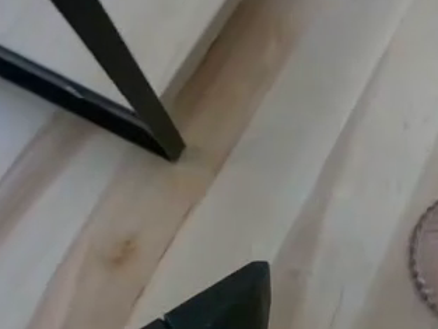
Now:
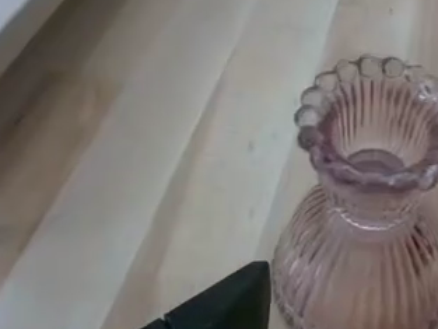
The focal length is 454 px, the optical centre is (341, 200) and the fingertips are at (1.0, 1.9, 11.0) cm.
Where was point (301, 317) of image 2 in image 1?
[428, 288]
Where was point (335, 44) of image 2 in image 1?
out of view
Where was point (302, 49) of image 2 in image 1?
out of view
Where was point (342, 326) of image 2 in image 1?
out of view
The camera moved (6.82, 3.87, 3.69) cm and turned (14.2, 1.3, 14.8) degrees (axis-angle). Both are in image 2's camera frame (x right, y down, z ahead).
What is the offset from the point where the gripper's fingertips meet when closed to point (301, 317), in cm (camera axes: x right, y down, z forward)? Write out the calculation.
Match in image 1: (428, 288)
Lens distortion: small
Corrected for the turn = (428, 288) rotated by (-14.2, -1.3, -14.8) degrees = (460, 384)
Shift in x = 460 - 301 = 159 px
Pixels from centre = 460 - 341 = 119 px
Depth = (focal length * move right - pixels from centre * move ahead) / shift = (454 * 6.82 - 119 * 3.69) / 159 = (3096.28 - 439.11) / 159 = 2657.17 / 159 = 16.7 cm
Right of the camera = (x - centre x) * depth / focal length = (301 - 341) * 16.7 / 454 = -1.5 cm
Down from the camera = (y - centre y) * depth / focal length = (317 - 200) * 16.7 / 454 = 4.3 cm
Offset = (right, down, depth) - fingertips = (-1.5, 4.3, 16.7) - (1.0, 1.9, 11.0) = (-2.5, 2.4, 5.7) cm
Would the fingertips close on that exact spot? no
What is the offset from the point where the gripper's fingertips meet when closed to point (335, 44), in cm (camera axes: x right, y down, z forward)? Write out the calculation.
Match in image 1: out of view, so can't triangulate
Estimated depth: about 25.0 cm
Right of the camera = (x - centre x) * depth / focal length = (335 - 341) * 25.0 / 454 = -0.3 cm
Down from the camera = (y - centre y) * depth / focal length = (44 - 200) * 25.0 / 454 = -8.6 cm
Offset = (right, down, depth) - fingertips = (-0.3, -8.6, 25.0) - (1.0, 1.9, 11.0) = (-1.3, -10.5, 14.0) cm
Would the fingertips close on that exact spot? no
